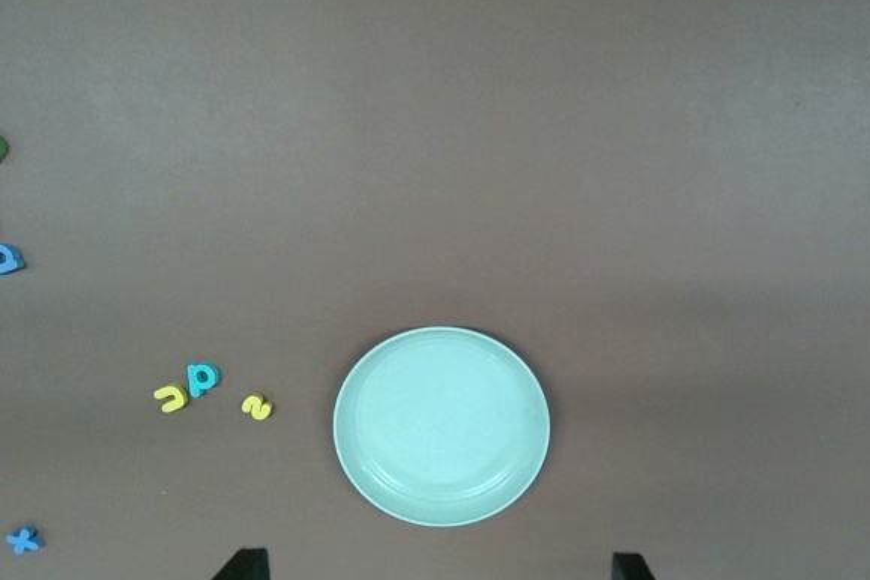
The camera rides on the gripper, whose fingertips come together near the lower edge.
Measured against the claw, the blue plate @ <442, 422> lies left.
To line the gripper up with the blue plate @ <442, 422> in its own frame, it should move 0.025 metres left and 0.051 metres down.
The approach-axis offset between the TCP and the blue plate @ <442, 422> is 0.388 metres.
